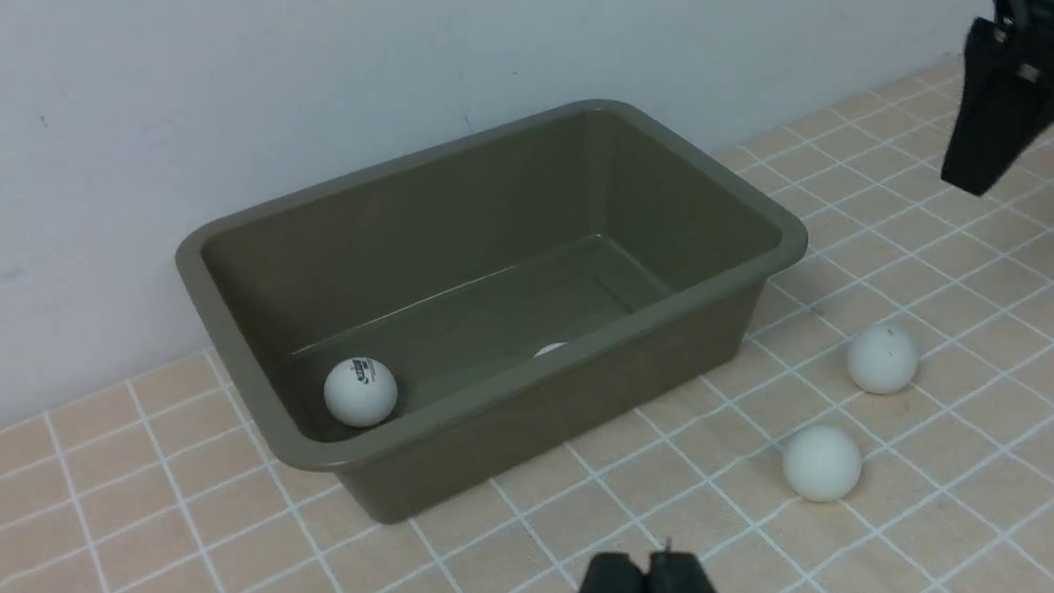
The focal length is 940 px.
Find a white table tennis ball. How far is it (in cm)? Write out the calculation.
Pixel: (362, 385)
Endpoints: (327, 408), (392, 376)
Size in the image = √((392 - 327)² + (408 - 376)²) = 72 px
Physical size ≈ 4.0 cm
Distance from the camera = focal length · physical size / size in the image = 940 · 4.0 / 72 = 52.2 cm
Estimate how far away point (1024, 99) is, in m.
0.395
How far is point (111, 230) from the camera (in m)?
0.546
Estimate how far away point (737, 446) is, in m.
0.545
